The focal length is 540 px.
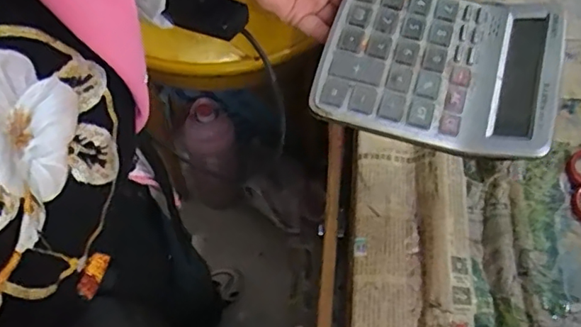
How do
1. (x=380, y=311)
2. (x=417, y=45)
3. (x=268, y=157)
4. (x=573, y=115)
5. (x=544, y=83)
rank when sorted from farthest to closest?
(x=268, y=157) → (x=573, y=115) → (x=380, y=311) → (x=417, y=45) → (x=544, y=83)

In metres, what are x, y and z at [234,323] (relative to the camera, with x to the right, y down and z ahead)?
(-0.142, 0.415, 1.404)

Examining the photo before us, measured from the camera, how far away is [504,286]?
0.44m

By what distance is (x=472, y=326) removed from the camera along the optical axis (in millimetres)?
424

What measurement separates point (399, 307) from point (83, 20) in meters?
0.33

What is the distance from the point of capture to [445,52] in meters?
0.39

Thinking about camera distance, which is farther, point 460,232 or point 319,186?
point 319,186

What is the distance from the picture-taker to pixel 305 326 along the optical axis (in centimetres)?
136.1

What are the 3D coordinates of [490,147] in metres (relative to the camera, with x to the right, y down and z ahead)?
(0.136, -0.011, 0.351)

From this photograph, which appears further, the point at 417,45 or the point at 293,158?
the point at 293,158

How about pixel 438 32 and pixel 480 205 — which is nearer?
pixel 438 32

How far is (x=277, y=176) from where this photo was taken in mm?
1423

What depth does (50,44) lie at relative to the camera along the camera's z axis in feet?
0.88

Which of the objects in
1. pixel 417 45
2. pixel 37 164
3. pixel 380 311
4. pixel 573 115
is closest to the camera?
pixel 37 164

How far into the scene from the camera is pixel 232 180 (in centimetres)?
157.0

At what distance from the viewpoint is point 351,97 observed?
0.37 meters

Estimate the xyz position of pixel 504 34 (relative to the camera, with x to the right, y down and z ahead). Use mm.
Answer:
(160, -96, 388)

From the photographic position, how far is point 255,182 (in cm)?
142.1

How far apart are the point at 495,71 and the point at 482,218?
0.532 feet

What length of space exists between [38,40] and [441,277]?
1.141 feet

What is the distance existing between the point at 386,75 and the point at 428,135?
0.05 metres

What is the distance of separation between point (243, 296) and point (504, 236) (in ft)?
3.50

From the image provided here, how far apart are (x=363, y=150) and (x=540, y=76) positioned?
8.76 inches
